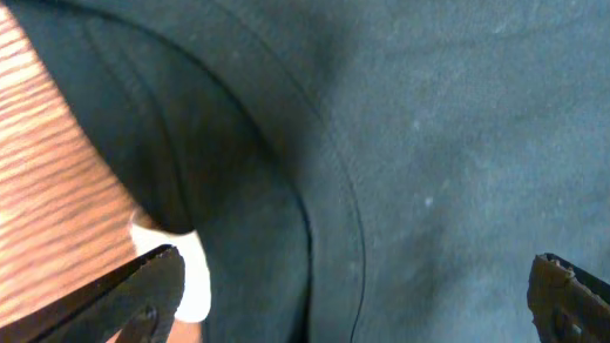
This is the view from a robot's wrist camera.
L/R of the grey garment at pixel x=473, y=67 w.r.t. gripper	right
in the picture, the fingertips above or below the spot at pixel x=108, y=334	above
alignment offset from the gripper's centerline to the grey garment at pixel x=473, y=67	0.044 m to the right, 0.030 m up
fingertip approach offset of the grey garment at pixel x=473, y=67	0.071 m
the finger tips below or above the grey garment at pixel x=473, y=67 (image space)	below
